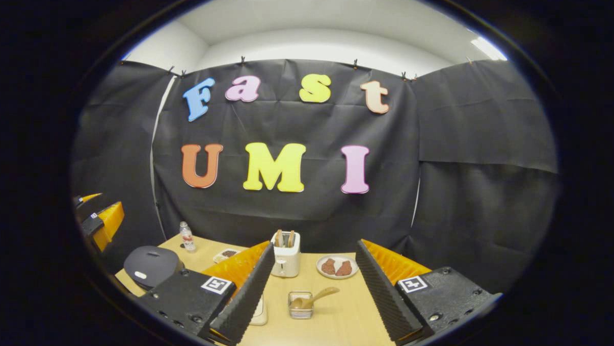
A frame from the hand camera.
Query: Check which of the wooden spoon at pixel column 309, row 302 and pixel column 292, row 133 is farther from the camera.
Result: pixel column 292, row 133
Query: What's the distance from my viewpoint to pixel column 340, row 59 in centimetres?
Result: 97.9 cm
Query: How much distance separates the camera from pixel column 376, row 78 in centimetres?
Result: 97.9 cm
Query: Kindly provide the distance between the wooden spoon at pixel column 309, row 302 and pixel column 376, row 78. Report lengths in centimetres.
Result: 148.5 cm
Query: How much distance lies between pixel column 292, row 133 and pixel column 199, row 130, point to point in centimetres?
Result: 62.8 cm
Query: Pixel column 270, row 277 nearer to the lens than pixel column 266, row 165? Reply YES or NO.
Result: YES
